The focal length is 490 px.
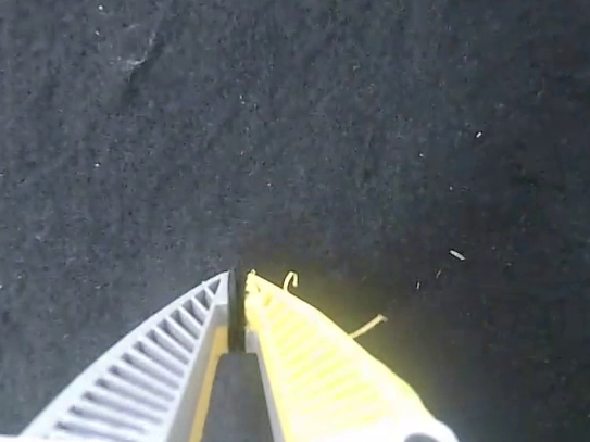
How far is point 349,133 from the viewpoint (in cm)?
14.0

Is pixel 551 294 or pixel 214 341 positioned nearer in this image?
pixel 214 341

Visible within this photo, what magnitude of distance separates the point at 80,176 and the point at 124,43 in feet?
0.137

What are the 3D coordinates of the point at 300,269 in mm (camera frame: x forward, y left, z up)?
(137, -1, -14)

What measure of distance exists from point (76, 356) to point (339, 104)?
0.339ft

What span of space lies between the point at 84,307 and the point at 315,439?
0.289ft

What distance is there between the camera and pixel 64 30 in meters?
0.148

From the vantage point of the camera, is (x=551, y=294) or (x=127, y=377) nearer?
(x=127, y=377)

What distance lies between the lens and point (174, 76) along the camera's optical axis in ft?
0.473

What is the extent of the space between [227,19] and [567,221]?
0.362 feet

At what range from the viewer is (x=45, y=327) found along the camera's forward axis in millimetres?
140

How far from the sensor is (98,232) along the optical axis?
14.1cm

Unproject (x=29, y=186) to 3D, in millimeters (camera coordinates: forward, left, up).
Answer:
(144, 78, 10)

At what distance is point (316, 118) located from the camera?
0.463 ft

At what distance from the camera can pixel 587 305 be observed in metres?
0.132

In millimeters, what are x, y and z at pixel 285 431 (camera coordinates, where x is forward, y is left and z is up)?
(83, 2, -35)

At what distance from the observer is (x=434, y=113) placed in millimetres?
140

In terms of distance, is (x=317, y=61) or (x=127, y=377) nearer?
(x=127, y=377)

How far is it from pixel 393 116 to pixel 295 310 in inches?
2.51

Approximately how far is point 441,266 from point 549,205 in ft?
0.108

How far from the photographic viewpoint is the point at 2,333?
14.0 cm
